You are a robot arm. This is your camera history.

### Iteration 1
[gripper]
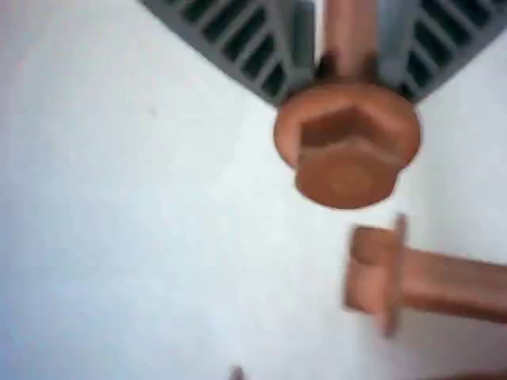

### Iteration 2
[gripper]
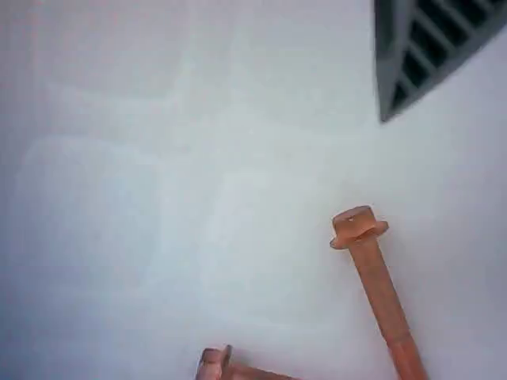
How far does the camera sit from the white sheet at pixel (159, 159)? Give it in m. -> 0.263
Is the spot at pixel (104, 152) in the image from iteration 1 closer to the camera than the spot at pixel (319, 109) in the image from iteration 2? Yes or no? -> yes
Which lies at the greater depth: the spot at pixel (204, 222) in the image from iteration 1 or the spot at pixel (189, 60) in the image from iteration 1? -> spot at pixel (204, 222) in the image from iteration 1
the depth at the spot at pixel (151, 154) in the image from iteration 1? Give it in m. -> 0.148
